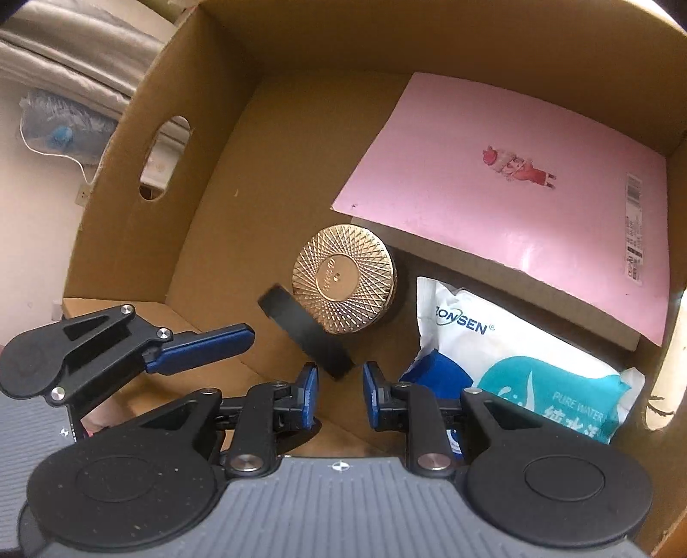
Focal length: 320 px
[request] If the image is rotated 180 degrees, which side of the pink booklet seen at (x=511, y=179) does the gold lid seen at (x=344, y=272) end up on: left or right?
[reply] Right
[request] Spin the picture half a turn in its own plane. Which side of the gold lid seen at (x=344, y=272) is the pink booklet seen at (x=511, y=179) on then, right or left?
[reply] Left
